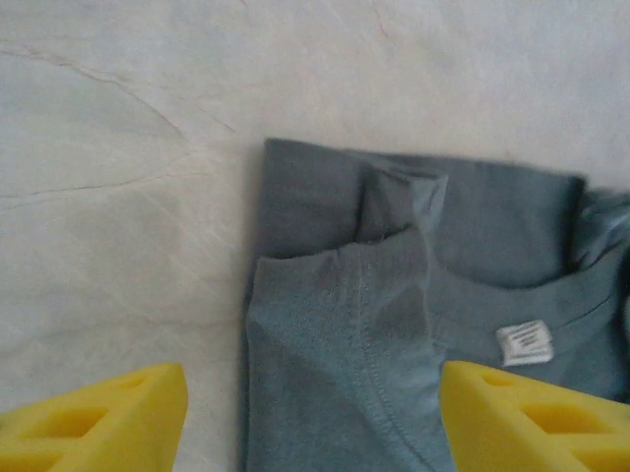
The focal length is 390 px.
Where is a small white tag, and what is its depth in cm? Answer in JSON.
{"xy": [526, 343], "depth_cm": 17.7}
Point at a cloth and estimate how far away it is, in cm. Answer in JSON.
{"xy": [397, 260], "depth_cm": 13.7}
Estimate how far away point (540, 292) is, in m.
0.19
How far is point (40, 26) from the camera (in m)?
0.11
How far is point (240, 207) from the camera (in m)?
0.14
